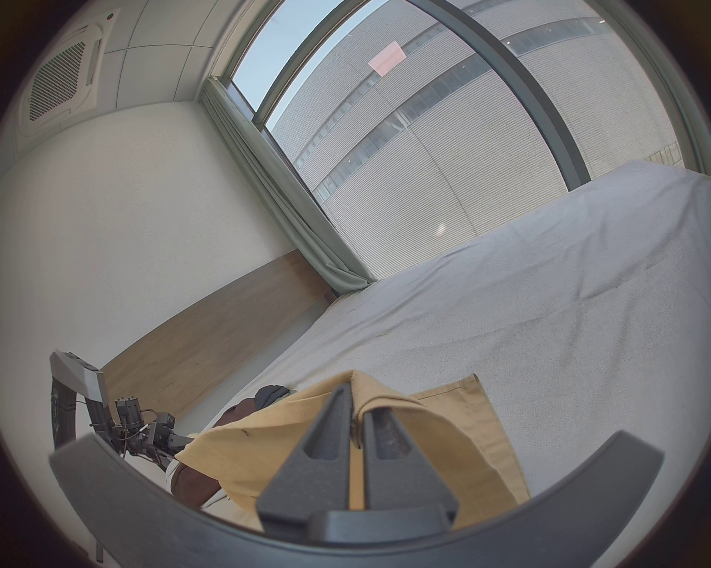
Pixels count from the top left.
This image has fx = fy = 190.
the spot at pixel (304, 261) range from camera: 1352 mm
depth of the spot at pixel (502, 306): 326 mm
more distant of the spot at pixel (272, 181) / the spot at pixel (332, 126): the spot at pixel (272, 181)
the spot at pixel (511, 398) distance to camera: 172 mm
